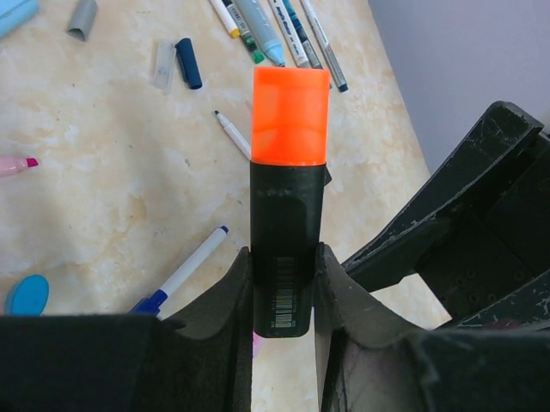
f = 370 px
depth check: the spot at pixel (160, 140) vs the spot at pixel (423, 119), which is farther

The spot at pixel (423, 119).

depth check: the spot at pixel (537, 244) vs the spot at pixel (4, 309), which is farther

The spot at pixel (4, 309).

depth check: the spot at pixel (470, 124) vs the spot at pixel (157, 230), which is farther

The spot at pixel (470, 124).

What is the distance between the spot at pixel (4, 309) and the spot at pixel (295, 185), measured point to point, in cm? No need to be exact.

About 19 cm.

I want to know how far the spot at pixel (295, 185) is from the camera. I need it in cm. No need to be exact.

About 13 cm.

